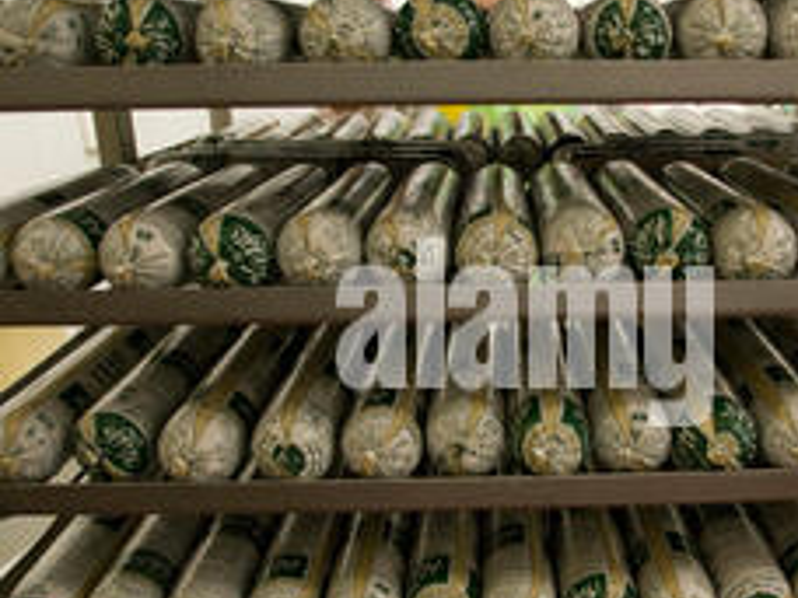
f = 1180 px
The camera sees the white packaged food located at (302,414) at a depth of 45.1 inches.
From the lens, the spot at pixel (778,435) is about 45.0 inches away.
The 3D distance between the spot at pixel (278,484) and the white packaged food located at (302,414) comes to 3.1 inches.
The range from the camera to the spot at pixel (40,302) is 41.2 inches.
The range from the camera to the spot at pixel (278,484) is 43.3 inches.
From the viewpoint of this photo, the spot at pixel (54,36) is 40.8 inches away.
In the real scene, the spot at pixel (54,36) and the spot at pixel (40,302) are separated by 9.2 inches, point to point.
